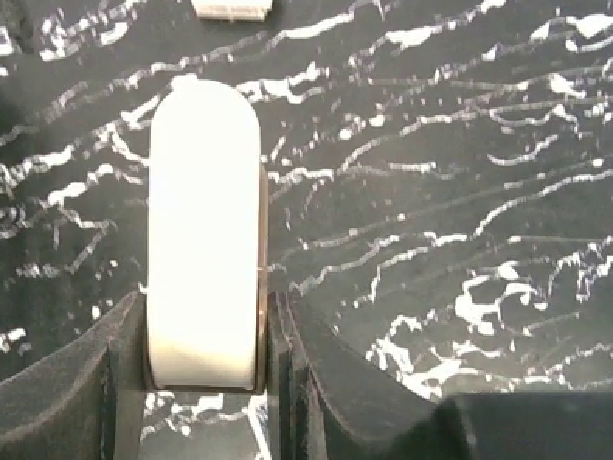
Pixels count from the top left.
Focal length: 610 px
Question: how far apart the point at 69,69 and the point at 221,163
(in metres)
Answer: 0.409

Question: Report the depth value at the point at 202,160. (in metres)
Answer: 0.118

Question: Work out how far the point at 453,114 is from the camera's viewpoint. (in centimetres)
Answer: 38.8

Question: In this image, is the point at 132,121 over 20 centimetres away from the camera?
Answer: Yep.

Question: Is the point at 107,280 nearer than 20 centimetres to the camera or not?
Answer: Nope.

